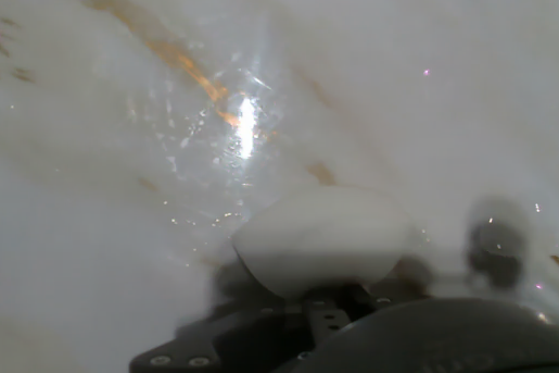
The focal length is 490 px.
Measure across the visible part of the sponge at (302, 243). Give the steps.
True size: about 7.7 cm
Edge pixels: (239, 257), (411, 220)
Apparent size = sqrt((411 - 239)^2 + (257 - 220)^2) = 176 px
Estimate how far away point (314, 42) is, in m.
0.22
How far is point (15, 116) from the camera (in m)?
0.21
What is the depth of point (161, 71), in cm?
21.7
